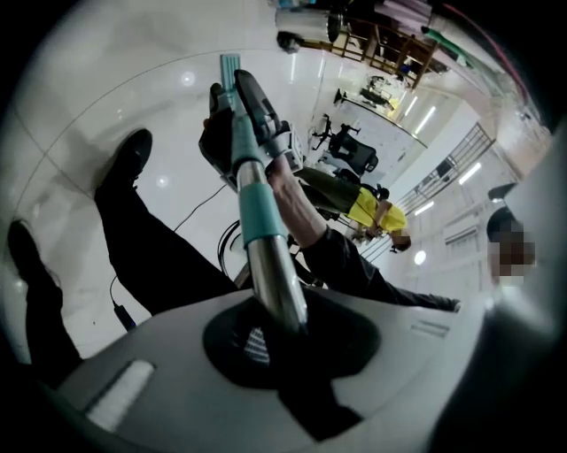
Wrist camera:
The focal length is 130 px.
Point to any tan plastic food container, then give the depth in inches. No tan plastic food container visible.
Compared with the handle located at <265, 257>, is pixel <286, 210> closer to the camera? No.
